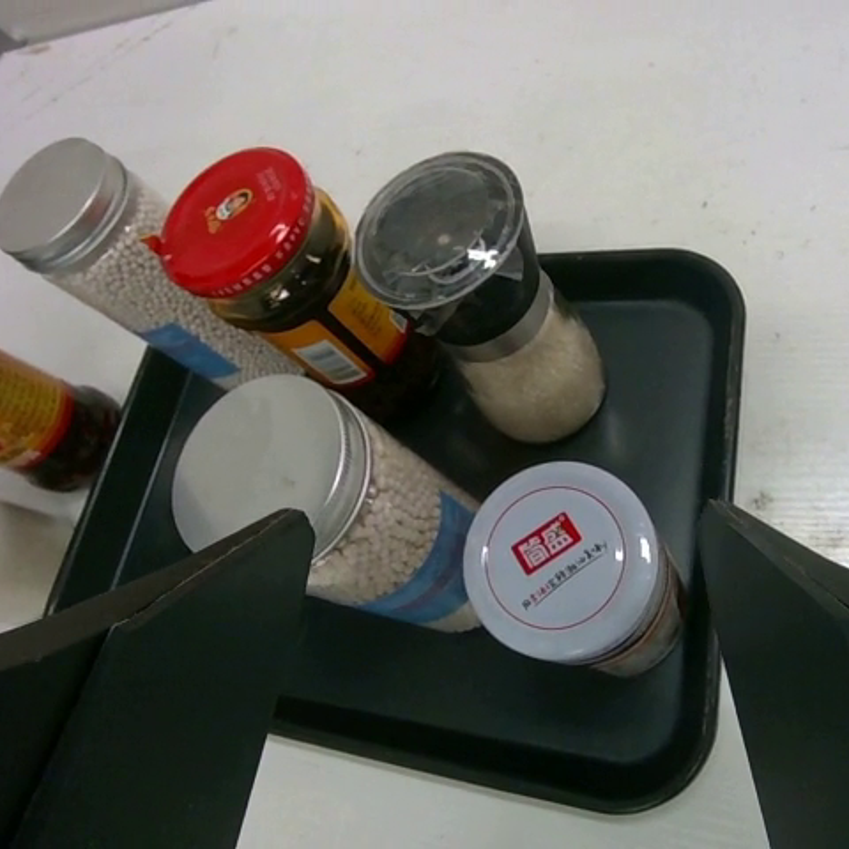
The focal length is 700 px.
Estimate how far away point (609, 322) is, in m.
0.35
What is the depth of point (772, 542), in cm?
11.5
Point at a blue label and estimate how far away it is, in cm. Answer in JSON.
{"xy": [172, 340], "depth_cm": 33.0}
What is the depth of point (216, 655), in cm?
10.3
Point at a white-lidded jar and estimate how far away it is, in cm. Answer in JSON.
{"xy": [572, 582], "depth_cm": 20.9}
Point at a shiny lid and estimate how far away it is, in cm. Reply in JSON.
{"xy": [435, 234], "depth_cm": 22.7}
